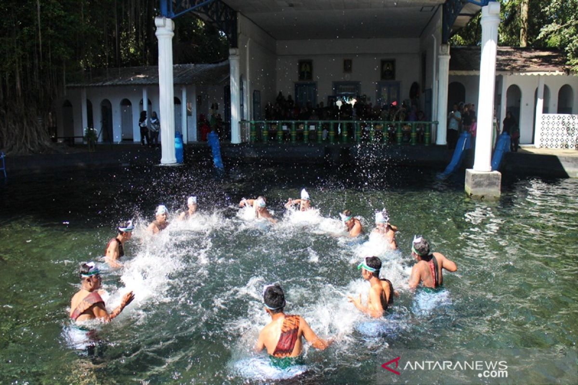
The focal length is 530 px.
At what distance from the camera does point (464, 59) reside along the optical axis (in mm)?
23250

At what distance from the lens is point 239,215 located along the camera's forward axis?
1190 cm

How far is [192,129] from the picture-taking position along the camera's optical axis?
25797 millimetres

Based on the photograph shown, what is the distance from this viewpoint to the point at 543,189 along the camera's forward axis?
14.9m

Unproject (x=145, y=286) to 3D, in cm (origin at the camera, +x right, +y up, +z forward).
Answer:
(-209, -137, 773)

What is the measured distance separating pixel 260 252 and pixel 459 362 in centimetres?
442

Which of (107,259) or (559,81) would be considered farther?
(559,81)

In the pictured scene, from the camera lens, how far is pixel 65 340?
6121 millimetres

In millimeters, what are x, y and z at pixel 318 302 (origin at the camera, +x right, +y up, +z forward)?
(399, -1481, 7152)

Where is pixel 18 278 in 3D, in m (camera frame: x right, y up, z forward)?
(-4.15, -1.32, 8.13)

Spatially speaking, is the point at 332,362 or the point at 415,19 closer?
the point at 332,362

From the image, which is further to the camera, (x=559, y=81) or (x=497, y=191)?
(x=559, y=81)

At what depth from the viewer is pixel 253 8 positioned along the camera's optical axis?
20859 millimetres

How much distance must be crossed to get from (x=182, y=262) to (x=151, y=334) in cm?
258

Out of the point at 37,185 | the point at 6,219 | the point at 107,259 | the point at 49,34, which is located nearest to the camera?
the point at 107,259

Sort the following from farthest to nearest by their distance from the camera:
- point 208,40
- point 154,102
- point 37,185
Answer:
point 208,40 → point 154,102 → point 37,185

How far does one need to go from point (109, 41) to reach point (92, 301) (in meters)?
25.5

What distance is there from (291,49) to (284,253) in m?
21.0

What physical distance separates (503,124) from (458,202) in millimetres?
9399

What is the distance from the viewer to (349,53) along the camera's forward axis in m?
28.0

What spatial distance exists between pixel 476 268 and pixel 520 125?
17.2 metres

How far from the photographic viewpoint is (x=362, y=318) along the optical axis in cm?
643

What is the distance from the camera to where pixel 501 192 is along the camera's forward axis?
14500 millimetres
